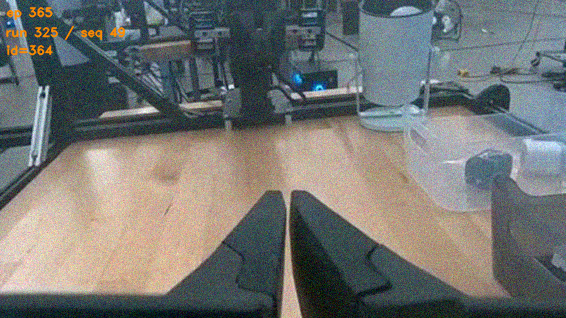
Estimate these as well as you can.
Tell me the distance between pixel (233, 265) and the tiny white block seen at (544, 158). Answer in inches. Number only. 20.9
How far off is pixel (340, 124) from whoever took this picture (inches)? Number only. 29.1
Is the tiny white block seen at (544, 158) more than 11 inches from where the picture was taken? Yes
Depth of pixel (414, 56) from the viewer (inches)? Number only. 25.3
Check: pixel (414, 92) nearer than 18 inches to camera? No
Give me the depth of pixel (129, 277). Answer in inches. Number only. 15.0
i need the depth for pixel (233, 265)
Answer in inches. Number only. 2.6
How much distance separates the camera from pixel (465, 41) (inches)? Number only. 155.9
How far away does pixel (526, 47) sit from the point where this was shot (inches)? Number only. 154.1
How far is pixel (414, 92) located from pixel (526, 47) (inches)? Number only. 152.6
